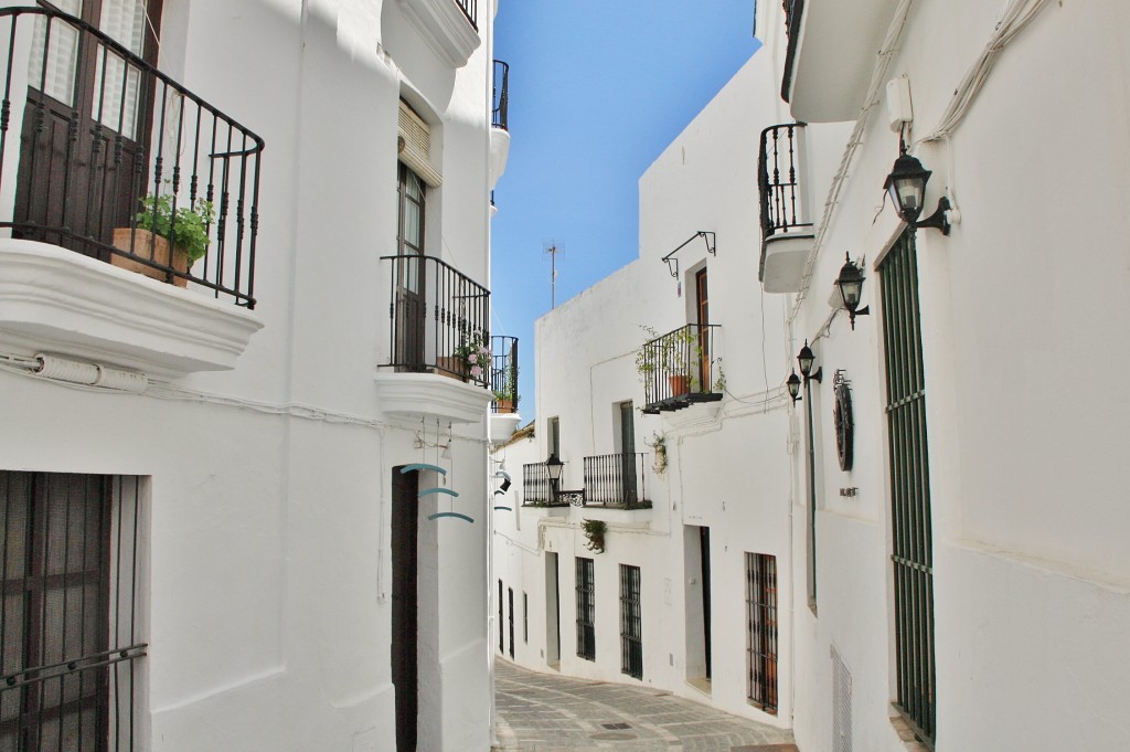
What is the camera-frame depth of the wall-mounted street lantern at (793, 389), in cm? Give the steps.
Opposite edges: (791, 372), (797, 400)
Actual size parallel to the image plane ≈ 27.6 cm
Size in pixels = √((797 − 791)² + (400 − 372)²) = 29 px
Focal length ≈ 910 px
Distance from the camera = focal length × actual size ÷ size in pixels = 910 × 27.6 ÷ 29 = 866.1 cm
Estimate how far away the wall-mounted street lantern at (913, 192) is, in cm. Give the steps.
Opposite edges: (899, 149), (950, 232)
Actual size parallel to the image plane ≈ 36.1 cm
Size in pixels = √((950 − 899)² + (232 − 149)²) = 97 px
Distance from the camera = focal length × actual size ÷ size in pixels = 910 × 36.1 ÷ 97 = 338.7 cm
